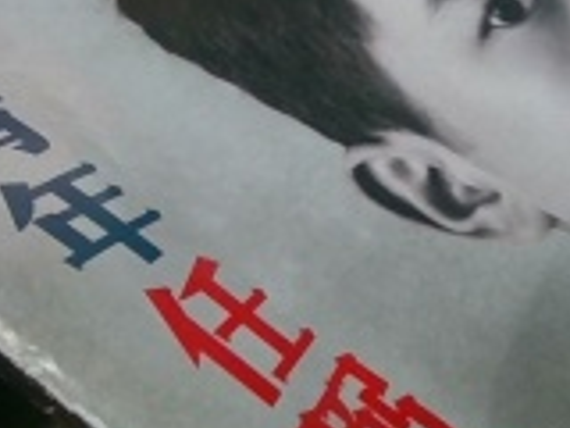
depth to the magazine at (318, 201) (centimetres): 10.0
the point at (493, 205) camera distance (centimetres): 10.6
the point at (372, 98) observed depth (centimetres): 11.3
farther one between the point at (211, 62) and the point at (30, 205): point at (211, 62)
